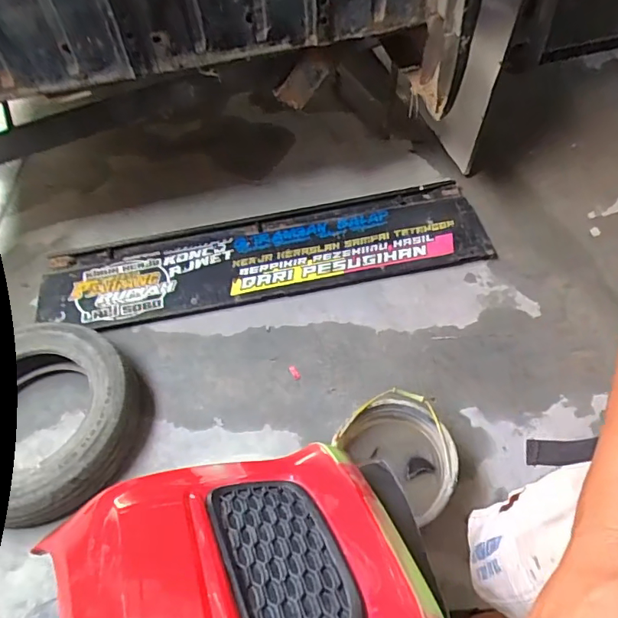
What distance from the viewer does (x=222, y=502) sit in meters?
0.703

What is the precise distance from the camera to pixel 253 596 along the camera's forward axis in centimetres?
57.6

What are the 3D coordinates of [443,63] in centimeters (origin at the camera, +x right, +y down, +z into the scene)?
(36.2, -65.7, 134.2)

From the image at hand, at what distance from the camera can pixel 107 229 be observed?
2.032 metres

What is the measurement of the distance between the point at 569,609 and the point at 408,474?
3.271 feet

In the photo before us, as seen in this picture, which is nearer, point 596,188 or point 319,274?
point 319,274

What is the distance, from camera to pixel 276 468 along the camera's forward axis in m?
0.808

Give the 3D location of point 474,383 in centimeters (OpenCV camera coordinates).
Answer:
(48.8, 22.0, 147.6)

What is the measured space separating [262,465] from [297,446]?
1.914 ft

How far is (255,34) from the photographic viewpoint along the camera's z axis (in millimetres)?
1241

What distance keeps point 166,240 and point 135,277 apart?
0.181 metres

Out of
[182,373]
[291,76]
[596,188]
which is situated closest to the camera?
[291,76]

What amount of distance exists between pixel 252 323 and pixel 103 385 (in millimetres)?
492

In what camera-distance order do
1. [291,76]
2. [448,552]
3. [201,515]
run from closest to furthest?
[201,515] < [448,552] < [291,76]

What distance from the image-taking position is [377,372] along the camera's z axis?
1520 millimetres

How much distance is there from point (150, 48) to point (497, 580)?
1297 mm

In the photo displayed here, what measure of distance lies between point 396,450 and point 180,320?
0.804m

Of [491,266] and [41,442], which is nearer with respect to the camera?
[41,442]

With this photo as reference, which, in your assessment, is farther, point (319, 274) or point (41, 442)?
point (319, 274)

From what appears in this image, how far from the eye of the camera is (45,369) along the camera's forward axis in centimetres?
149.5

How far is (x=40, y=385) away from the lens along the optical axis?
1.481 m

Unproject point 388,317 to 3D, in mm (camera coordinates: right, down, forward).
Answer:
(257, 28, 1611)

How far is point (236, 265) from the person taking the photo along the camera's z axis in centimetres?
172.8
